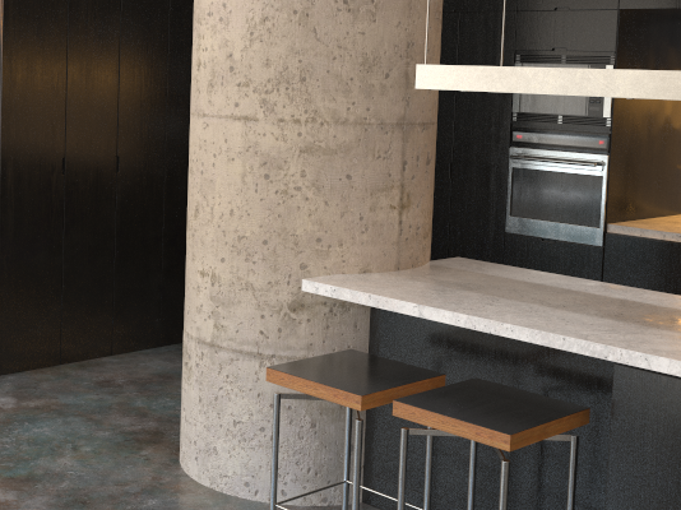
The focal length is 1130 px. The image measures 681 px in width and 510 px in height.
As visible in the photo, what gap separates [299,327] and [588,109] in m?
2.82

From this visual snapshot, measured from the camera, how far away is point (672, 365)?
3.39 meters

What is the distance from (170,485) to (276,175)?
140 cm

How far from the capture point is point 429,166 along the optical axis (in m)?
4.79

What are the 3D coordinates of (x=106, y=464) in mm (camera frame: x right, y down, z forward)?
(-1029, 919, 4997)

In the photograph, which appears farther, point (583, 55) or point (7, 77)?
point (583, 55)

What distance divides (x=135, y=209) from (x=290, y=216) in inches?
101

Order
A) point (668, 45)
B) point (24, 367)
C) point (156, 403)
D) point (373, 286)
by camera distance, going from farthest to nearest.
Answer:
1. point (668, 45)
2. point (24, 367)
3. point (156, 403)
4. point (373, 286)

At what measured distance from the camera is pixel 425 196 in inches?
188

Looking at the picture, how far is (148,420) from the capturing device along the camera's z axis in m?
5.65

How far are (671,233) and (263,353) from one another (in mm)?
2805

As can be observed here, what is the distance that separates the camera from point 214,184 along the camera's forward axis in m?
4.62

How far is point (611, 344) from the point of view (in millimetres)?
3532

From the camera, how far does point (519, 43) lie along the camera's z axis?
22.5 feet

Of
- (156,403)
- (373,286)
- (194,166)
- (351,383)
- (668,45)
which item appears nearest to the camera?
(351,383)

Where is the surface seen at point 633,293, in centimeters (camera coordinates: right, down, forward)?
(111, 14, 441)

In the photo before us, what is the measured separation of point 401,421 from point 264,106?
53.5 inches

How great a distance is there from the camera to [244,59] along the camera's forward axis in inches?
175

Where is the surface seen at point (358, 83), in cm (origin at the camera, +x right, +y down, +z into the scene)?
(7, -68, 443)

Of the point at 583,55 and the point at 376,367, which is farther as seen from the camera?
the point at 583,55

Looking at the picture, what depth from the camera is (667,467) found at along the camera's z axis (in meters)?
3.43

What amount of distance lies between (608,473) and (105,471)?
2.30 meters

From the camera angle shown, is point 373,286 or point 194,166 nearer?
point 373,286
